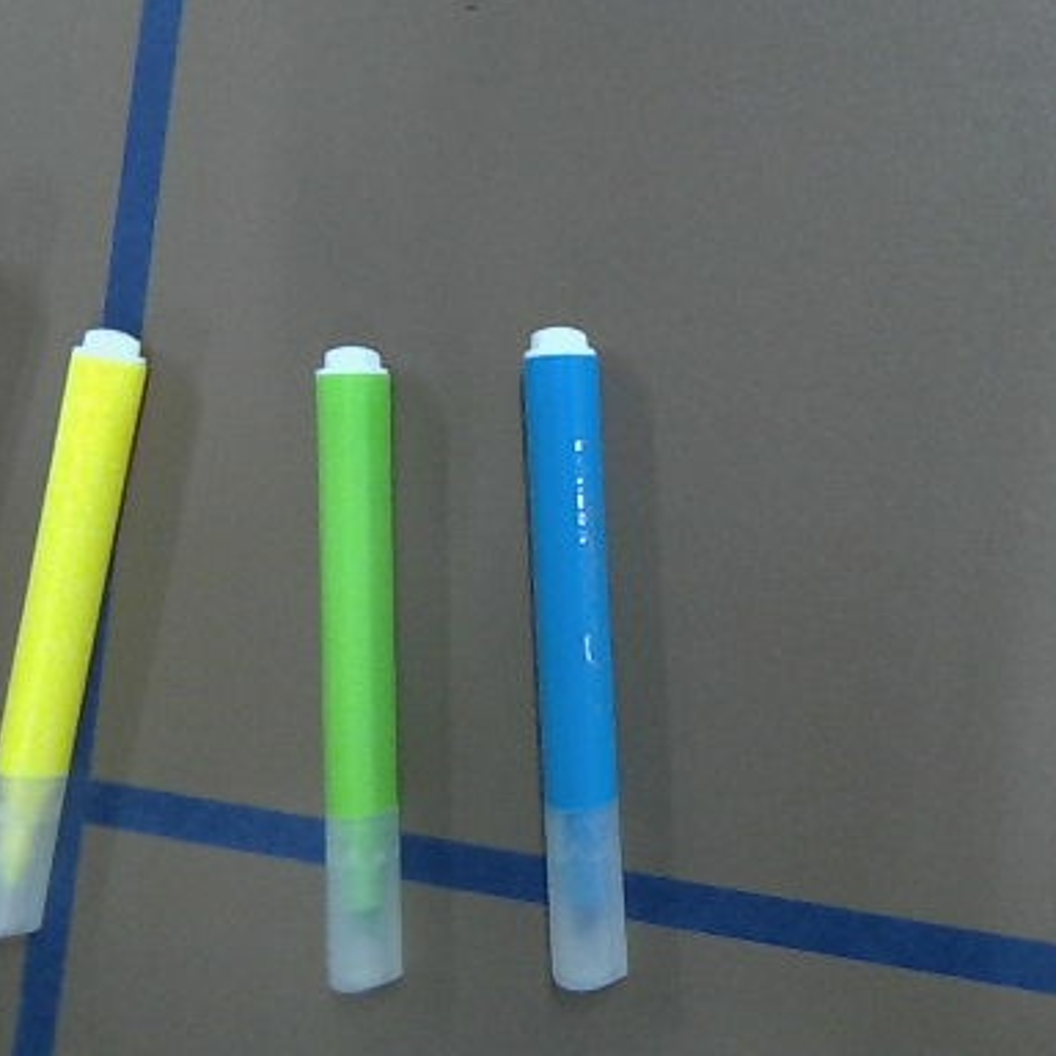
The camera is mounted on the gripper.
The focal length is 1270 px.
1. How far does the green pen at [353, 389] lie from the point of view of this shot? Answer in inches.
Maybe 10.5 in.
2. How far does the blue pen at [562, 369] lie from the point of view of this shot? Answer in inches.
Maybe 10.3 in.
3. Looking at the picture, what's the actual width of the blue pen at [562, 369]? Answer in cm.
About 1.6 cm across.
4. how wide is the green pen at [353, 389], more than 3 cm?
no
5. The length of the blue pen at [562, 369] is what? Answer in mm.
Looks like 134 mm.
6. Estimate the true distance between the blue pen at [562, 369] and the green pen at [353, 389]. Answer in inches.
About 1.8 in apart.
